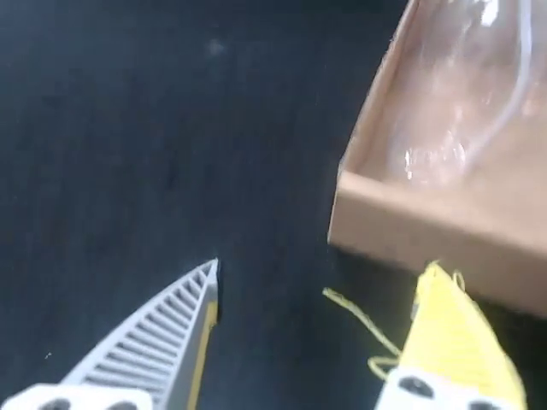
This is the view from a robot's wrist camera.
From the viewpoint of this photo, point (220, 84) is 24 centimeters away.
Point (322, 302) is at a depth of 18 centimeters.
The estimated depth of point (252, 255) from the camera is 19 centimeters.
Point (184, 119) has a depth from the camera of 23 centimeters.
From point (184, 119) to point (252, 255) it is 10 centimeters.
Of point (250, 360) and point (503, 67), the camera is closer to point (250, 360).
The real-world distance between point (220, 84) and point (322, 302) is approximately 14 centimeters.
Taking depth into account, point (250, 360) and point (24, 337) are 11 centimeters apart.
